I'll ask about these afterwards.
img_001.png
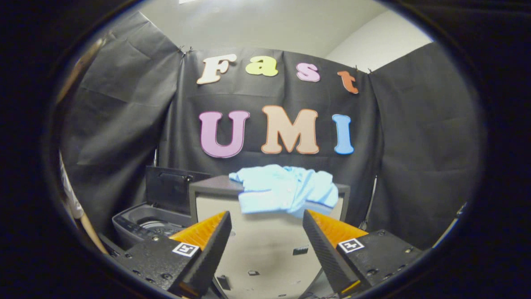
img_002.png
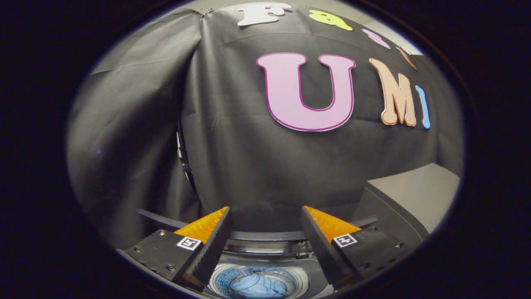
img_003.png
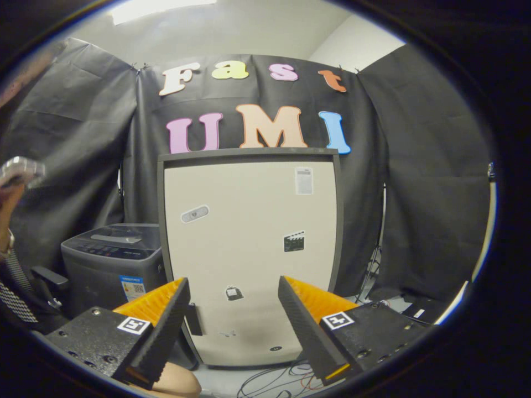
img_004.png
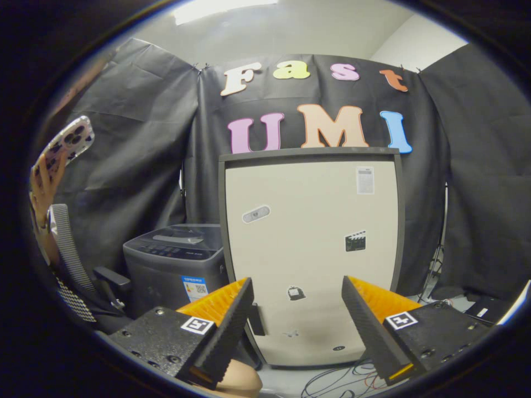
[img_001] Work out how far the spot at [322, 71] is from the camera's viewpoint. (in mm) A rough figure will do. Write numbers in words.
eight hundred sixty-seven millimetres
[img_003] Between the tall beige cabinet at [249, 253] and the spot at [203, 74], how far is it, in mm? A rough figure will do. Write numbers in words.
one thousand one hundred seven millimetres
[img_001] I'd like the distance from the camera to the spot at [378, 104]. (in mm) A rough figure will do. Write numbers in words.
eight hundred seventy-six millimetres
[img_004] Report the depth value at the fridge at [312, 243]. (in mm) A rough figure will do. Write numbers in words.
two hundred ninety-five millimetres
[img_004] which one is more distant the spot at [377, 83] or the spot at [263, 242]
the spot at [377, 83]
